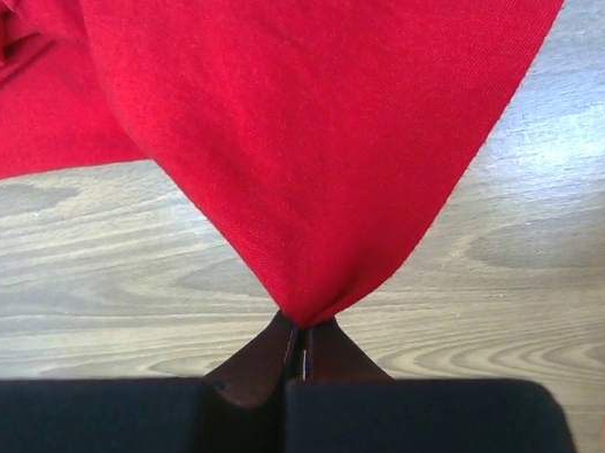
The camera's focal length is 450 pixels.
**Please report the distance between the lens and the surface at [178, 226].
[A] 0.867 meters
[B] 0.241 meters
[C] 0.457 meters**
[B] 0.241 meters

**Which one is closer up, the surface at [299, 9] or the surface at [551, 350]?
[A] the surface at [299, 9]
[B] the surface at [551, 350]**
[A] the surface at [299, 9]

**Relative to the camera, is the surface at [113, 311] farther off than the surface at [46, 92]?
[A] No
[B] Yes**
[B] Yes

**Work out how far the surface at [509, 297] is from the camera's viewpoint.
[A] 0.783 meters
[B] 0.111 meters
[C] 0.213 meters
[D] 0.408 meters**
[C] 0.213 meters

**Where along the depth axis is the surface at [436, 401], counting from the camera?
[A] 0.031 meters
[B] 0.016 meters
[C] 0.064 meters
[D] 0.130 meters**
[A] 0.031 meters

